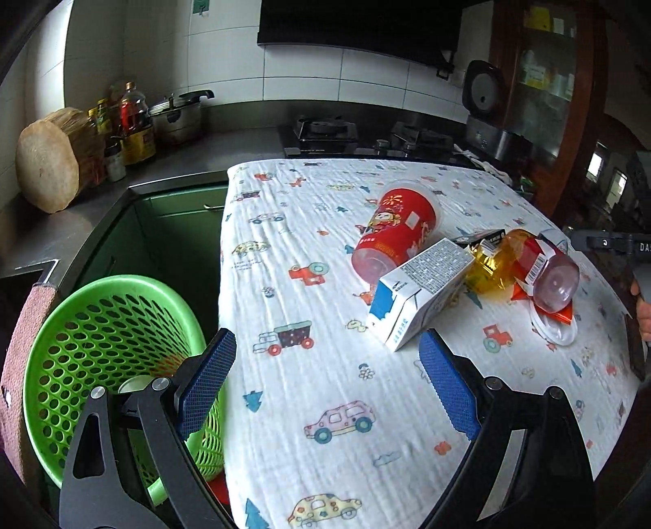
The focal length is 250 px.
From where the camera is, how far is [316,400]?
175mm

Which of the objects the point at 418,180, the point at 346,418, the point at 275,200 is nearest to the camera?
the point at 346,418

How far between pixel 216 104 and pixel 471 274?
109.5 centimetres

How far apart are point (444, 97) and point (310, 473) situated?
1473 mm

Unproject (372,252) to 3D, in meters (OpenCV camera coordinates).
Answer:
(0.043, -0.010, 0.239)

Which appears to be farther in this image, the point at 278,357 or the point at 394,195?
the point at 394,195

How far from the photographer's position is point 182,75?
68.9cm

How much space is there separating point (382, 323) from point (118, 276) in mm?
306

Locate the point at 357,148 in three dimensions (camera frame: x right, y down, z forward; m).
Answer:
(0.093, -0.366, 0.741)

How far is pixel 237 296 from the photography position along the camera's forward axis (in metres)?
0.247

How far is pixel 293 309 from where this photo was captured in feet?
0.792

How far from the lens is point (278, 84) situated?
84.5 centimetres

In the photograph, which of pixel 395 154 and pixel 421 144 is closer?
pixel 395 154

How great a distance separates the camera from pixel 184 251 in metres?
0.663

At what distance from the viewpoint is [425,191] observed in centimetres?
27.9

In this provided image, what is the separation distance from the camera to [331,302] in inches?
9.91

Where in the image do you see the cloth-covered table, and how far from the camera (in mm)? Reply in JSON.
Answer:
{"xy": [333, 411], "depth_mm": 169}

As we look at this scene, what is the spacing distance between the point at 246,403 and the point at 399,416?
0.121m
